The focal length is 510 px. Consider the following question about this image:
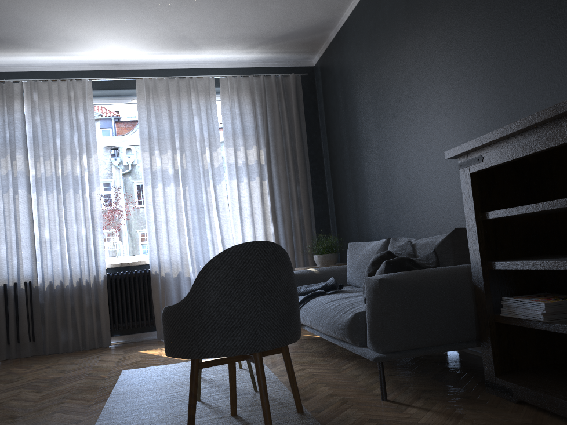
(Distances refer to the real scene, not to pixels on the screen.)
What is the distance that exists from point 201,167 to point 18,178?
183 centimetres

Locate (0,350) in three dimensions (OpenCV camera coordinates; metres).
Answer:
(-2.75, 1.34, 4.97)

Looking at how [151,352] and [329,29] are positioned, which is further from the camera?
[329,29]

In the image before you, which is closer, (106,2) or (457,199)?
(457,199)

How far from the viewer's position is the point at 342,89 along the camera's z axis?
5.27 meters

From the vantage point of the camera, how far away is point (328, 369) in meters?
3.21

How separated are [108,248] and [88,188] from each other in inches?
25.9

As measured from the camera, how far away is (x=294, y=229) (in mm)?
5707

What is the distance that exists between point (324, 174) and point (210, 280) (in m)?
4.11

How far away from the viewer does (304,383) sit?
293cm

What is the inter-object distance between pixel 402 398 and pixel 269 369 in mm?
1145

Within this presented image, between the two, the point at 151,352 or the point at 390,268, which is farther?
the point at 151,352

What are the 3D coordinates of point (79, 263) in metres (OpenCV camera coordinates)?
(-2.08, 0.52, 5.22)

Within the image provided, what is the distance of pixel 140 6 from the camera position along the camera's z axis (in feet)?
14.7

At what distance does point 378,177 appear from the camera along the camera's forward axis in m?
4.53

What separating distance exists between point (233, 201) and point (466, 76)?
3.05m

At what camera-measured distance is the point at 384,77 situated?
168 inches

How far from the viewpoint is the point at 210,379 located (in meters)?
3.25

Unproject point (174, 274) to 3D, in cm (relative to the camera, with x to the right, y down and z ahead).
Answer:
(-114, 65, 535)

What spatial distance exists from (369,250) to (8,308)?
362 centimetres

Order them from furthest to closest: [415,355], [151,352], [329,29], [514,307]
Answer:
[329,29], [151,352], [415,355], [514,307]

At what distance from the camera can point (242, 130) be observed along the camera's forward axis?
571cm

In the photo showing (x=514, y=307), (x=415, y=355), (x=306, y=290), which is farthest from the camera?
(x=306, y=290)
